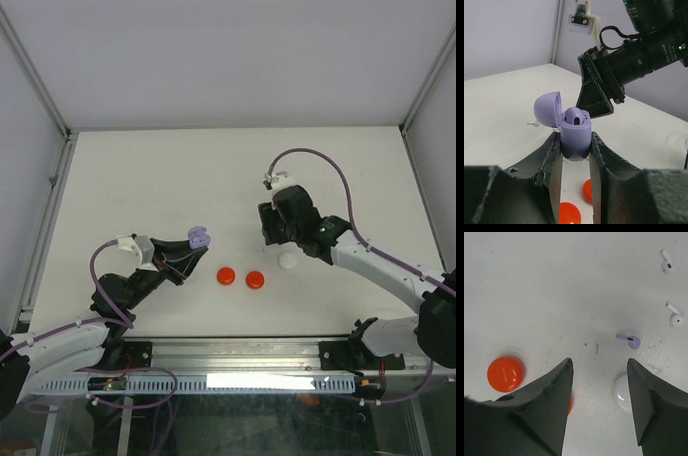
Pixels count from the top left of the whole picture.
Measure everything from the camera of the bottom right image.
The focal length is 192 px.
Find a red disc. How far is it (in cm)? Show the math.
Location: (505, 373)
Edge pixels: (487, 374), (525, 374)
Size in pixels = 525 - 487 = 38 px
True size ≈ 4.9 cm
Depth = focal length * true size / size in pixels = 192 * 4.9 / 38 = 24.8 cm
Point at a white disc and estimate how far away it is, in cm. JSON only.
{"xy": [621, 392], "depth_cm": 26.2}
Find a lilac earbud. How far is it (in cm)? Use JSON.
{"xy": [629, 339], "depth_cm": 24.7}
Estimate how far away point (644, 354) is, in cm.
25.8
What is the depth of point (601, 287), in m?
0.26
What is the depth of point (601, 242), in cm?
25.5
